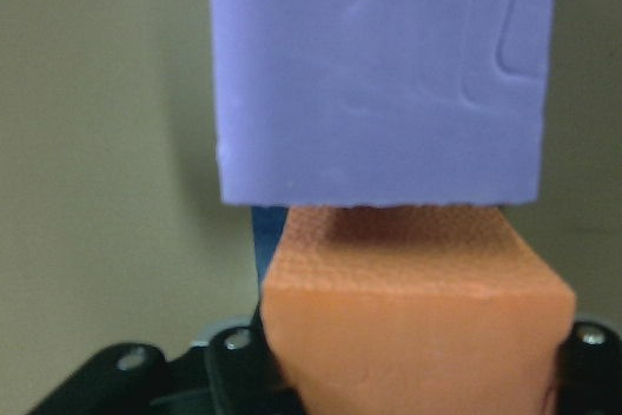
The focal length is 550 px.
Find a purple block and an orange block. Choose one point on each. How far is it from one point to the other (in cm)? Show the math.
Purple block: pixel (378, 35), depth ≈ 9.6 cm
Orange block: pixel (414, 329), depth ≈ 10.2 cm
Offset across the image ≈ 5.4 cm
Depth offset = 10.2 − 9.6 = 0.6 cm
Distance = √(offset across the image² + depth offset²) = √(5.4² + 0.6²) = 5.4 cm
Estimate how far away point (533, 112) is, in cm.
9.8
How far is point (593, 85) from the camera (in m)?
0.16
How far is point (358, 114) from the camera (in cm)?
9.8
